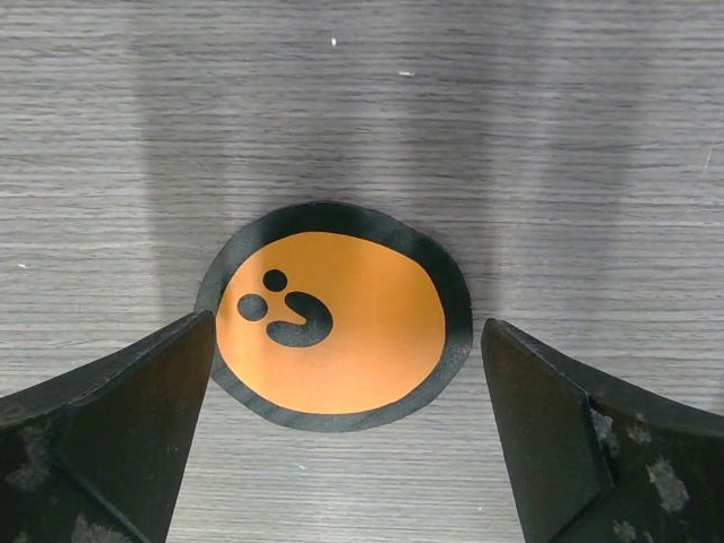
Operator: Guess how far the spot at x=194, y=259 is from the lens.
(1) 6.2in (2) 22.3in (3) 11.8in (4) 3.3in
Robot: 1
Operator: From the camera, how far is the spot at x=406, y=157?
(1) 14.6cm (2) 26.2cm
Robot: 1
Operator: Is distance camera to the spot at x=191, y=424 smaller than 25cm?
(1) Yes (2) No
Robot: 1
